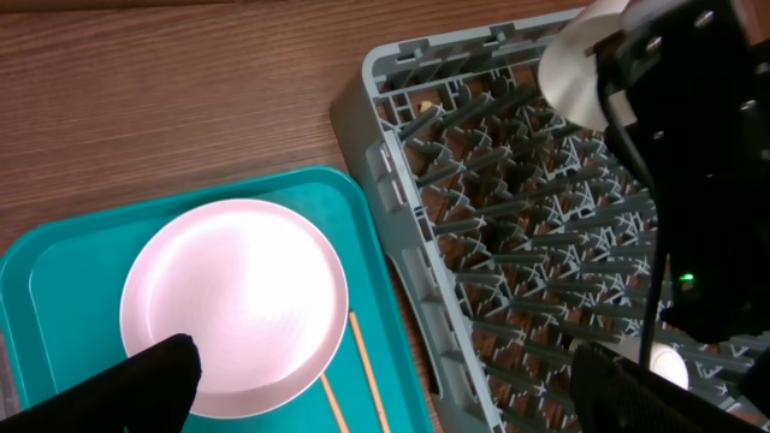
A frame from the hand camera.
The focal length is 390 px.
Report the distance the dish rack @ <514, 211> lies ahead of the fingertips along the gripper's heading. Report lengths in inches. Number only.

12.6

Tell me the along-axis distance from the gripper's tips to the plate @ <236, 283>. Report lengths in inches. Number only.

8.6

Robot, is the teal tray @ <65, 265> under 7 inches from your finger tips? Yes or no?

no

Find the left/right offset of the dish rack relative to the tips of the gripper. Report lengths in inches. Number only. Use signs: + is right.

5.6

